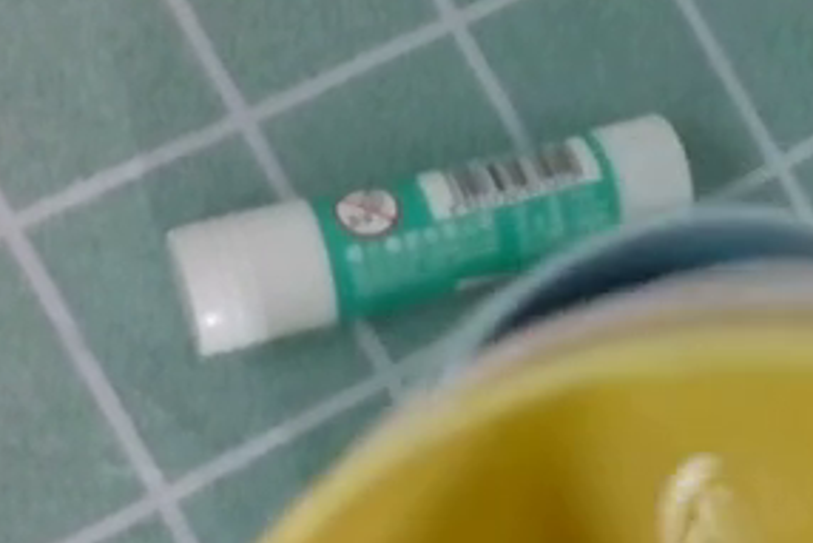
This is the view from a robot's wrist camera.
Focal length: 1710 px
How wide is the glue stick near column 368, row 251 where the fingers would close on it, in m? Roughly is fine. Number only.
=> 0.02
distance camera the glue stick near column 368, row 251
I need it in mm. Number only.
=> 274
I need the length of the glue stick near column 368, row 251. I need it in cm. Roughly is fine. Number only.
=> 9
